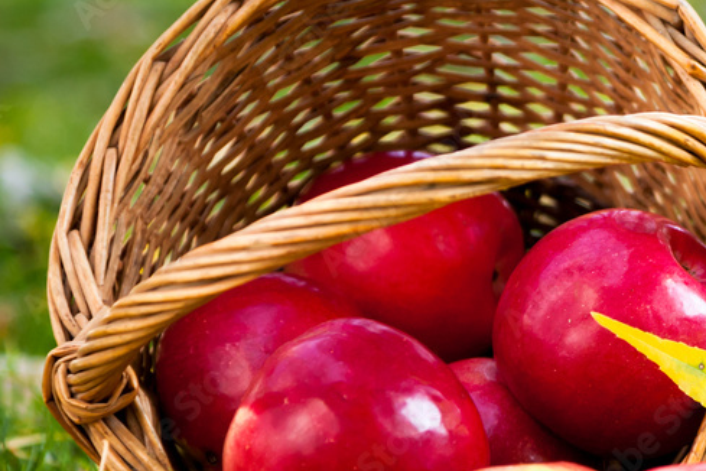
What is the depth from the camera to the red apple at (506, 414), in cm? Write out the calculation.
Edge pixels: (450, 364), (582, 460)
Actual size across the view: about 5.0 cm
Size in the image = sqrt((582 - 450)^2 + (460 - 364)^2) = 163 px
Focal length: about 4420 px
Distance = focal length * actual size / size in the image = 4420 * 5.0 / 163 = 135.6 cm
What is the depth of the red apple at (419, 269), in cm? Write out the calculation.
Edge pixels: (306, 187), (501, 293)
Actual size across the view: about 6.9 cm
Size in the image = sqrt((501 - 306)^2 + (293 - 187)^2) = 222 px
Distance = focal length * actual size / size in the image = 4420 * 6.9 / 222 = 137.4 cm
